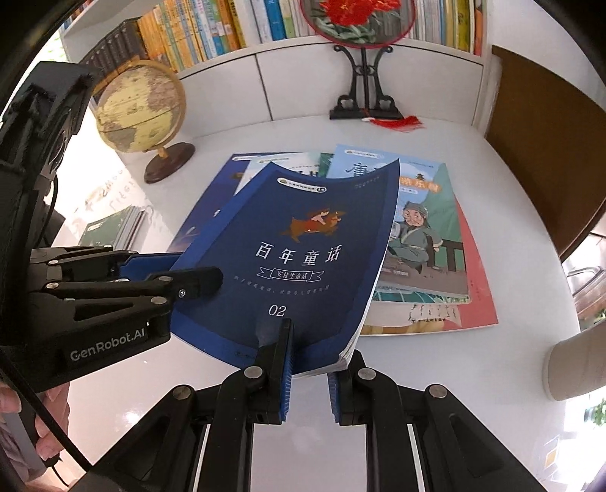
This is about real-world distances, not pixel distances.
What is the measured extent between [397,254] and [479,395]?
0.531 feet

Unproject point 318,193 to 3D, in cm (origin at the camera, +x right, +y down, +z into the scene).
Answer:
(1.6, -5.4, 23.5)

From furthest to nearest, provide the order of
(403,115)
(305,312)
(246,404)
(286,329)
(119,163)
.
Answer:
(119,163) > (403,115) > (305,312) > (286,329) > (246,404)

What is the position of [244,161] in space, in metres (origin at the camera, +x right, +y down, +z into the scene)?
(-0.099, -0.146, 0.372)

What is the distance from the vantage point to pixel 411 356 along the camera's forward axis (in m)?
0.168

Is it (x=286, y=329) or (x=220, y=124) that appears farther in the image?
(x=220, y=124)

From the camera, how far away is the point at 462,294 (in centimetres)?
18.1

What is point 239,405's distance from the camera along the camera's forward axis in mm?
57

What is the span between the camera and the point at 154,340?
8.1 centimetres

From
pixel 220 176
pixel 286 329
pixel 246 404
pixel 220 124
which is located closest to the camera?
pixel 246 404

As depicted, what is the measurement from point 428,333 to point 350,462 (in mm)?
131

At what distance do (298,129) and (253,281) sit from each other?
0.371 meters

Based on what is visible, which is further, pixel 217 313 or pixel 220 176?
pixel 220 176

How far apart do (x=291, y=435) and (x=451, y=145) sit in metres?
0.502

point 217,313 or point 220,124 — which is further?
point 220,124

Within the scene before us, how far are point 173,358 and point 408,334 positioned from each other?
0.760 ft

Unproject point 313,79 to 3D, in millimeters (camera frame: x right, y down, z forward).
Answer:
(20, -347, 393)

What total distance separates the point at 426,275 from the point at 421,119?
411 mm

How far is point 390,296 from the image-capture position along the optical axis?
189 millimetres

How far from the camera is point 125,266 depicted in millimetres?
127

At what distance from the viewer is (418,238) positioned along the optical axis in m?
0.214

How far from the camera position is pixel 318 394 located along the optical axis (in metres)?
0.163

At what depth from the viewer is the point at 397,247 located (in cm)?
21.0
